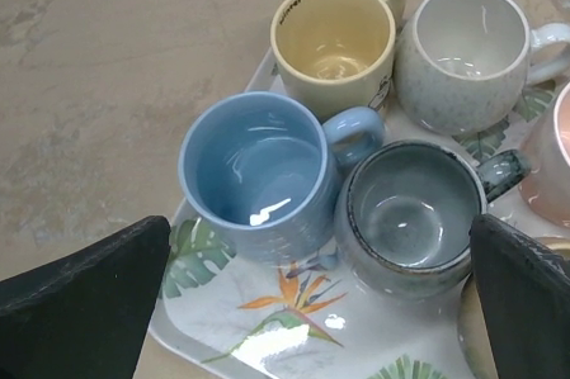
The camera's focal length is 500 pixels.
Q1. After giving the photo a quarter turn to the left, is the gripper below or above the light blue cup seen at column 258, row 160?
A1. above

Q2. If the gripper moves right in the camera's view, relative to the light blue cup seen at column 258, row 160 is it heading toward it or away from it?
A2. away from it

Q3. Turn the image a quarter turn counterclockwise. Which of the off-white cup seen at column 334, row 27 or the light blue cup seen at column 258, row 160 would then be further left?
A3. the off-white cup

